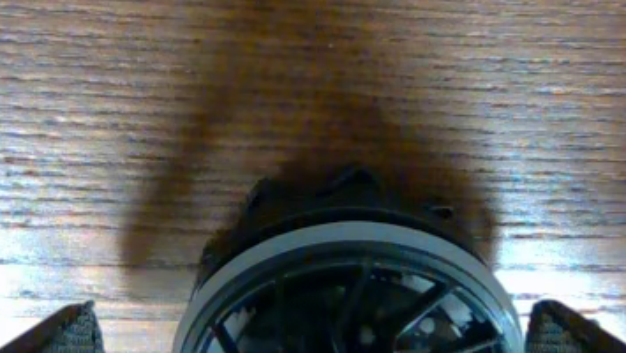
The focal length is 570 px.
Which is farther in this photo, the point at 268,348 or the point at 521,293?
the point at 521,293

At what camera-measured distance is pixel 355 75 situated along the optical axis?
0.090 meters

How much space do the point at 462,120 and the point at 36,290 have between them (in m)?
0.082

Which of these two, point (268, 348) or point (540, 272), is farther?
point (540, 272)

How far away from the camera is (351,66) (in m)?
0.089

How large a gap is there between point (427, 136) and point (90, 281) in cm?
6.6

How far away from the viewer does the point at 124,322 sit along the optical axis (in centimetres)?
11.1

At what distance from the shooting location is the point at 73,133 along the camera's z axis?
0.094 meters

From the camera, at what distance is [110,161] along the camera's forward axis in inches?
3.78

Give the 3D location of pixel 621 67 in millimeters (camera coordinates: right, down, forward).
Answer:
(50, -17, 90)

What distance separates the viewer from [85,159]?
96 millimetres

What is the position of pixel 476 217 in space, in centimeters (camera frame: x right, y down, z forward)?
(2.9, 0.7, 10.1)

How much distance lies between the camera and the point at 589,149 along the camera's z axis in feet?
0.315

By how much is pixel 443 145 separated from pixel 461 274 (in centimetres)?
2.5

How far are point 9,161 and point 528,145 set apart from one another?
0.285 ft

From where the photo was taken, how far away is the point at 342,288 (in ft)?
0.259

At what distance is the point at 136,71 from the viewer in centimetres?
8.9

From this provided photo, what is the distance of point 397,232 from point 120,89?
0.160 ft

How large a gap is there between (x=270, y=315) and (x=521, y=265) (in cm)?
5.1

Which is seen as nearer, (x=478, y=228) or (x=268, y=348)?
(x=268, y=348)

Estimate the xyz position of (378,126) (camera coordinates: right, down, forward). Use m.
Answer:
(0.011, -0.008, 0.094)
